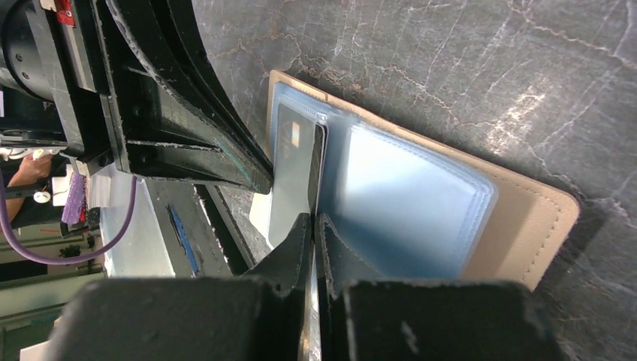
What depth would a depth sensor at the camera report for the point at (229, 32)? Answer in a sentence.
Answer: The scene depth at the point at (229, 32) is 25.1 cm.
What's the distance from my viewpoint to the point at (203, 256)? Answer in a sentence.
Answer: Measured from the camera, the point at (203, 256) is 30.4 cm away.
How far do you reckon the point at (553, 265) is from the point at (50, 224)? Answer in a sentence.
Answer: The 3D distance between the point at (553, 265) and the point at (50, 224) comes to 170.8 cm.
